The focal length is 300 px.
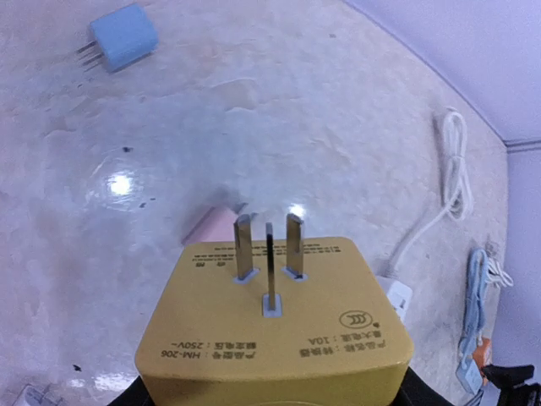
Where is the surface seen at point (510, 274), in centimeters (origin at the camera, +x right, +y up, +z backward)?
(67.7, -20.0, -63.9)

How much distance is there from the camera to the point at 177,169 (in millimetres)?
220

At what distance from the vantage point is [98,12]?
183mm

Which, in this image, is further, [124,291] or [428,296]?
[428,296]

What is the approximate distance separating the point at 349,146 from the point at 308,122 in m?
0.059

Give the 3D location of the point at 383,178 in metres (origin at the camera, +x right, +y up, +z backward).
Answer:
(0.133, 0.030, -0.339)

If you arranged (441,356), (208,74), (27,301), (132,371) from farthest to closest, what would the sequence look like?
(441,356) → (208,74) → (132,371) → (27,301)

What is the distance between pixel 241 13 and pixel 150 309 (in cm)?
27.6

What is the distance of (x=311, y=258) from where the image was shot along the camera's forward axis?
0.290ft

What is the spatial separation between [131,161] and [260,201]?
11.2 centimetres

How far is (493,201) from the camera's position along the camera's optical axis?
55.7 centimetres

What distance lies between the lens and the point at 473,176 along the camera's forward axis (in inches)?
19.42

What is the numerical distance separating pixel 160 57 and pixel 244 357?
233 millimetres

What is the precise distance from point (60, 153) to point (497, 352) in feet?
3.335

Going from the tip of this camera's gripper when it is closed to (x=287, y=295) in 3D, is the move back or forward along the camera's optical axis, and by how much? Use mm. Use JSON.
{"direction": "back", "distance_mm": 23}

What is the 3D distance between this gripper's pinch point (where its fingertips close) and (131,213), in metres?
0.156

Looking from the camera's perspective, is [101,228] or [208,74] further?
[208,74]

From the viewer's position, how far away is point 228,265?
0.281 ft

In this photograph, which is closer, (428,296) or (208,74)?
(208,74)

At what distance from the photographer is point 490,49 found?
0.357 metres

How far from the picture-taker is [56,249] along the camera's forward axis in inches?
6.78

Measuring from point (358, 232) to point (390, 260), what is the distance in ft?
0.234

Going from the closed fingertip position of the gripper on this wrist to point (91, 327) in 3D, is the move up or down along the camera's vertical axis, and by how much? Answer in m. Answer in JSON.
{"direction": "down", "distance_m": 0.042}

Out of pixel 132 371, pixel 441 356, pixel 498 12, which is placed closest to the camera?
pixel 132 371

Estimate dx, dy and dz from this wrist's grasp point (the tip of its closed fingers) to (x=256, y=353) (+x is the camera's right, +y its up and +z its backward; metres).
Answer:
(-0.004, 0.021, 0.040)

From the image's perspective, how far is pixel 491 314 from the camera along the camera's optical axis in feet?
1.886

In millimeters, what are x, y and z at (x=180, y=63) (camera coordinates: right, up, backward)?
(-75, 116, -221)
